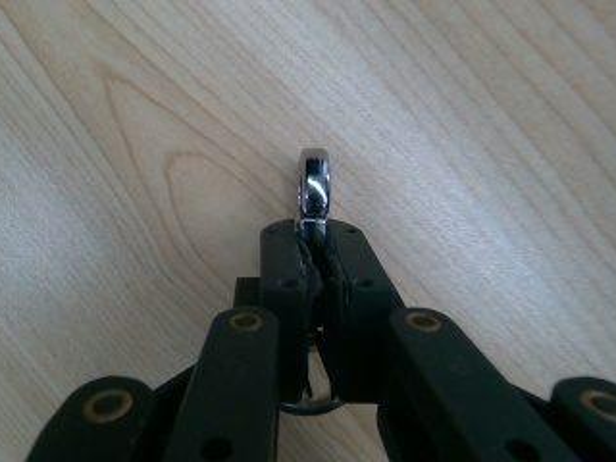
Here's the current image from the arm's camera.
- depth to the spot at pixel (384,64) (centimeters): 11.5
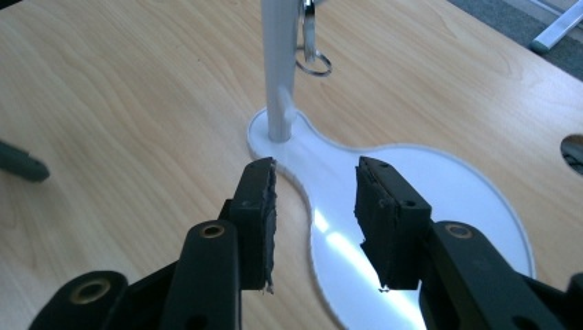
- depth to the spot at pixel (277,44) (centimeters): 17.2
